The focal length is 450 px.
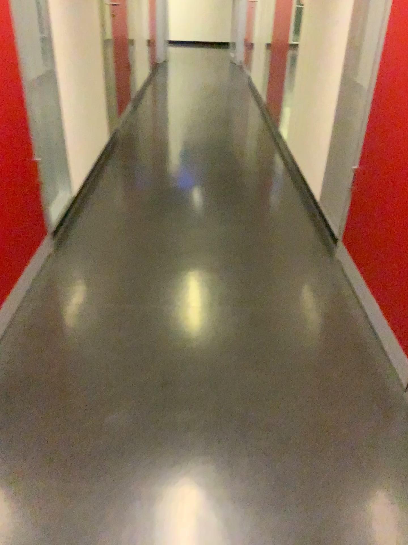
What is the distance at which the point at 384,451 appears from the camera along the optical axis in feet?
4.57

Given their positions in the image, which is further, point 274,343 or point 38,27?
point 38,27

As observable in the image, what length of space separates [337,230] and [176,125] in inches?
108

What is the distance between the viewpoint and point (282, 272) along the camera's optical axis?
2273 mm

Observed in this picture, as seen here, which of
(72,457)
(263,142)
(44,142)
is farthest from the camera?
(263,142)

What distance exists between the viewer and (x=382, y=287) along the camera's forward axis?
1.82 metres

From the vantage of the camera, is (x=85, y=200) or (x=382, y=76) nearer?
(x=382, y=76)

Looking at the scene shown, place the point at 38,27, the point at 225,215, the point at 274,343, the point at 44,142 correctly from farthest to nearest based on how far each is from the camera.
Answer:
the point at 225,215, the point at 44,142, the point at 38,27, the point at 274,343

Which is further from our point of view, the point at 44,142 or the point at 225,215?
the point at 225,215

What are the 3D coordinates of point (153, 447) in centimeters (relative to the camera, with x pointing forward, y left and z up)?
(138, 15, -54)

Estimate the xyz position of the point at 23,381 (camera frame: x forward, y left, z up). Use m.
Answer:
(1.60, 0.63, -0.40)

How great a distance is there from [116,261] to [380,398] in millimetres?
1370

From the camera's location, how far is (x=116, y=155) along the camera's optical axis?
3756 millimetres

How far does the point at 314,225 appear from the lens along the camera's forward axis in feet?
9.02

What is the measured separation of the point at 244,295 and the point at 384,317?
1.99 ft

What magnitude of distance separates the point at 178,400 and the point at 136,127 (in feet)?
11.6

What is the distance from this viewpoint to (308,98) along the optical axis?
307 cm

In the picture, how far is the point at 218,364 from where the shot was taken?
1.70 m

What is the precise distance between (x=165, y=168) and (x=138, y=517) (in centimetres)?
275

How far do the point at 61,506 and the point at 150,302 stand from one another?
3.13 feet

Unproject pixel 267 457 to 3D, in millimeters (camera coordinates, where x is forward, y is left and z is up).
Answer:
(1359, -193, -570)

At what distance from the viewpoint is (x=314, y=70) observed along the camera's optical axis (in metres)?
2.92

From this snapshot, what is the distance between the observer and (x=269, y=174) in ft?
11.4
